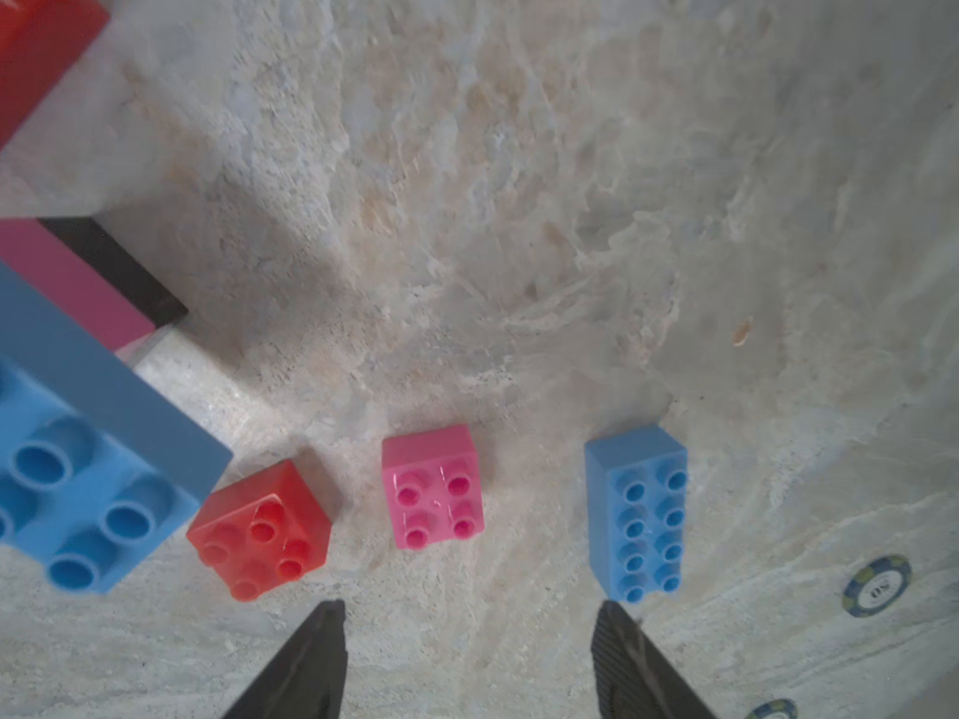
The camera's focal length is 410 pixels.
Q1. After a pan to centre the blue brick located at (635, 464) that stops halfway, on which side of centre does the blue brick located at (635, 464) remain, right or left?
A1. Right

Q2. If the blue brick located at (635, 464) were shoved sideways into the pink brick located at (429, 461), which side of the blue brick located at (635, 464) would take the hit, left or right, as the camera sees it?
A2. Left

